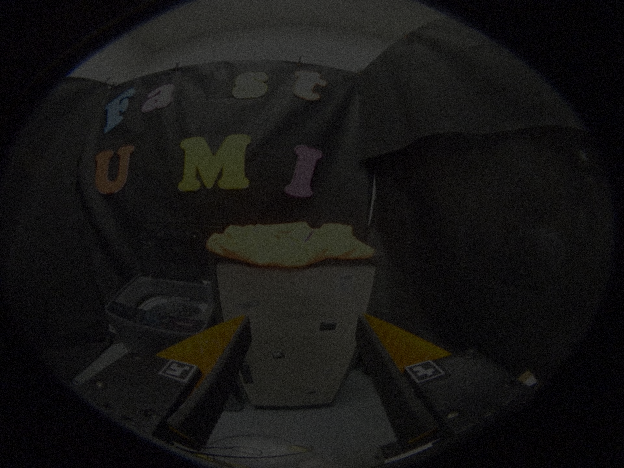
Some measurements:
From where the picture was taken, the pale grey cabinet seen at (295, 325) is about 44.4 centimeters away.
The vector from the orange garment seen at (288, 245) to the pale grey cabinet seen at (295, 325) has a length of 21.8 centimeters.
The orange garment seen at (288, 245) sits 42.9 centimeters from the camera.
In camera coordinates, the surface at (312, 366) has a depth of 49.4 centimeters.
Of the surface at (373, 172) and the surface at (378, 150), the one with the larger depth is the surface at (373, 172).
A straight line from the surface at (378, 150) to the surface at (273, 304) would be 79.1 centimeters long.
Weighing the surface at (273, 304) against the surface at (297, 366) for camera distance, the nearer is the surface at (273, 304).
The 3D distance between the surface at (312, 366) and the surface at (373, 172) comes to 100.6 centimeters.
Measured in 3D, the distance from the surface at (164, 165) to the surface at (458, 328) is 148.2 centimeters.
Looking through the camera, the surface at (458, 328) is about 49.0 centimeters away.
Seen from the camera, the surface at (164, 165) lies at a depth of 80.8 centimeters.
